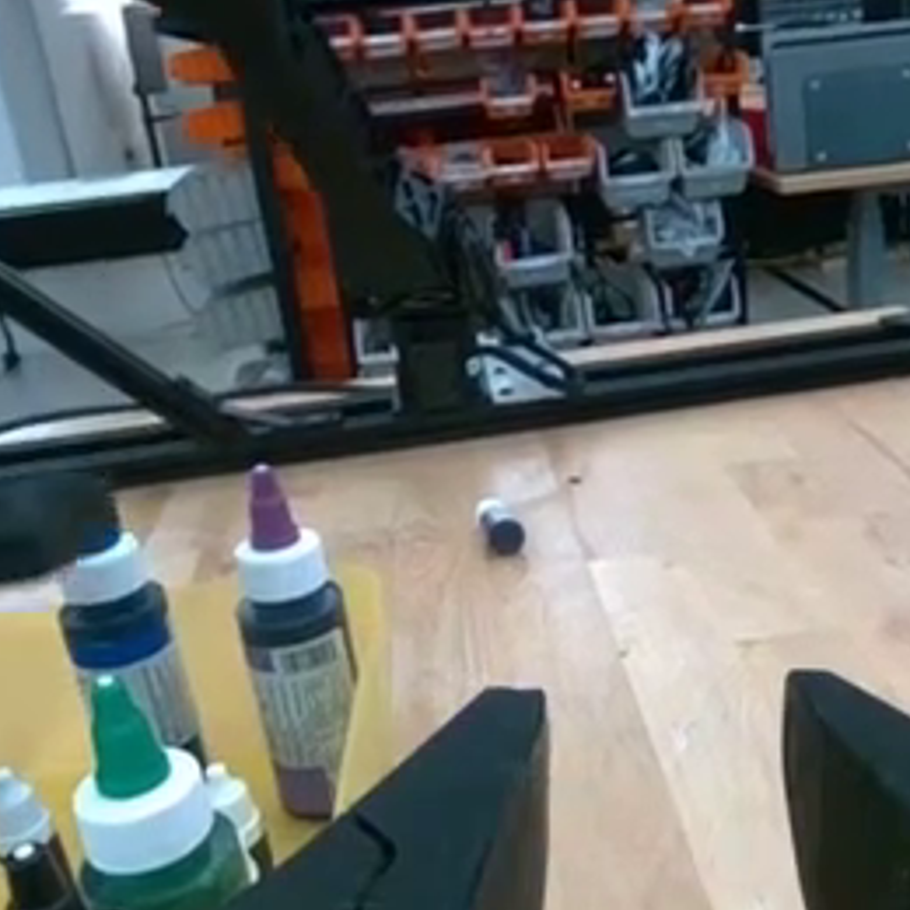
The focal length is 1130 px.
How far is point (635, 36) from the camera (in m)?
2.179
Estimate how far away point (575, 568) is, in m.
0.546
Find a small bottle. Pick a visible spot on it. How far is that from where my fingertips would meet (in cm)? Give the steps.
Where the fingertips would meet: at (669, 712), depth ≈ 10.9 cm
Small bottle: at (152, 897), depth ≈ 25.0 cm
Ahead = object depth - fingertip depth = 25.0 - 10.9 = 14.1 cm
Right of the fingertips ≈ -10.2 cm
Down from the fingertips ≈ 6.6 cm
Total distance = sqrt(ahead^2 + right^2 + down^2) = sqrt(14.1^2 + (-10.2)^2 + 6.6^2) = 18.6 cm
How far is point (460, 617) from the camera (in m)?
0.508
